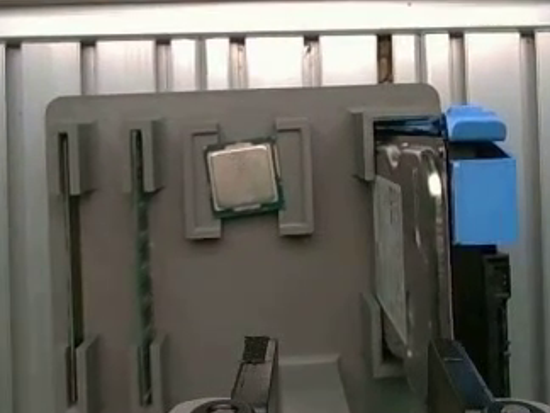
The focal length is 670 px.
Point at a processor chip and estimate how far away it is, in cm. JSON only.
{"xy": [241, 169], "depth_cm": 34.1}
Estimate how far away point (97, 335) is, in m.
0.346
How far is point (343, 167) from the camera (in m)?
0.355
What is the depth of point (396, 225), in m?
0.271
